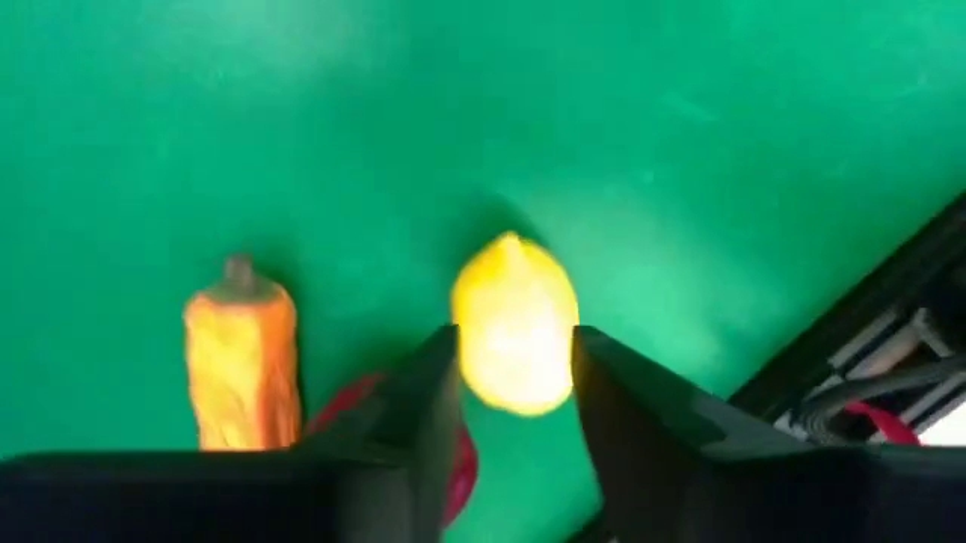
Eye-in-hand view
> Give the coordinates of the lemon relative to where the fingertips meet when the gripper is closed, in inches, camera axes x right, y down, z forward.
(0.0, 0.2, 2.1)
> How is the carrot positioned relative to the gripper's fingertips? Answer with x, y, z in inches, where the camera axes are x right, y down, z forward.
(-3.8, 0.7, 2.6)
